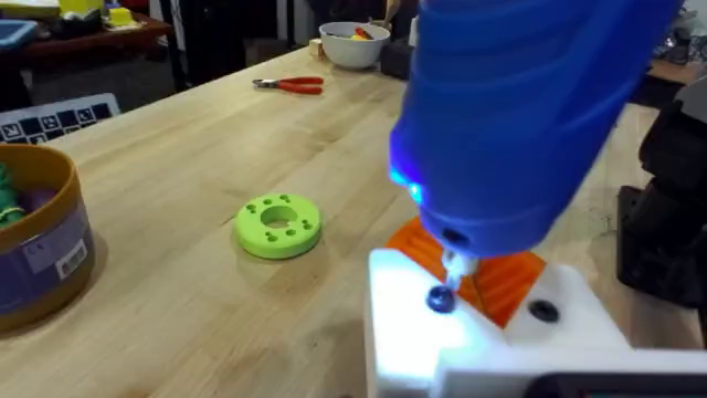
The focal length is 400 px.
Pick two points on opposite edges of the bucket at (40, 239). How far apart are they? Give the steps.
True span ≈ 14.2 cm
Opposite edges: (48, 147), (48, 314)
Apparent span = 314 − 147 = 167 px
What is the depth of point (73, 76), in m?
3.115
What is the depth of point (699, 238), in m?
0.419
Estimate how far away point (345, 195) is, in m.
0.495
